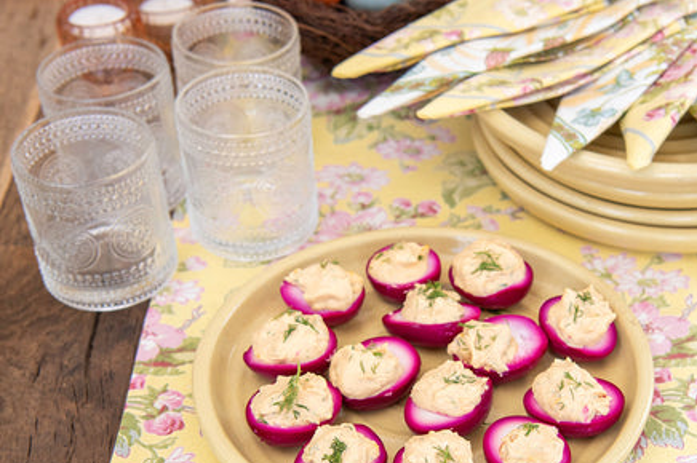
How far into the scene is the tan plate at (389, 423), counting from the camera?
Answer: 0.973 m
